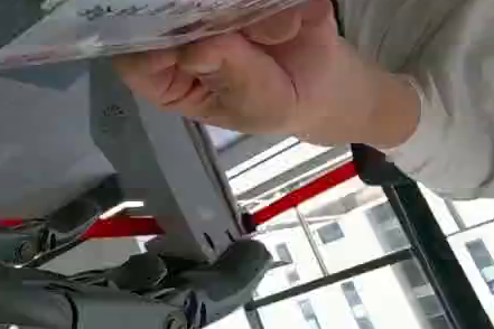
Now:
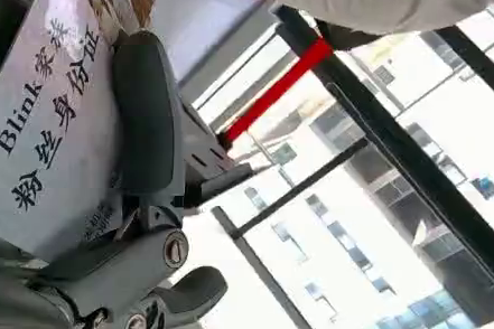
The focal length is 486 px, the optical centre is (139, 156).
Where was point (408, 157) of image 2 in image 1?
[461, 274]
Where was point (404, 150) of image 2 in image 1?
[459, 266]
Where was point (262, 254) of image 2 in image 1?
[280, 327]
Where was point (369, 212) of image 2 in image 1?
[405, 318]
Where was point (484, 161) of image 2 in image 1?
out of view
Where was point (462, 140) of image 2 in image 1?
out of view
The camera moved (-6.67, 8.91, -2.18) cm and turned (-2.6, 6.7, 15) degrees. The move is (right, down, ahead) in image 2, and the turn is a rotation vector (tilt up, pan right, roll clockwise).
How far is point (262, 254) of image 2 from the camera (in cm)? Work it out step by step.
Same point in image 1: (280, 327)
Lens distortion: small
Corrected for the turn = (280, 327) rotated by (2.6, -6.7, -15) degrees = (254, 265)
Shift in y = 265 - 254 = 11 px
Pixels from centre = 265 - 156 = 109 px
Depth = (focal length * move down - pixels from centre * move ahead) / shift = (486 * 8.91 - 109 * (-2.18)) / 11 = (4330.26 - (-237.62)) / 11 = 4567.88 / 11 = 415.3 cm
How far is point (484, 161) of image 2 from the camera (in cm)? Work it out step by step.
Same point in image 1: out of view, so can't triangulate
Estimated depth ~ 305.2 cm
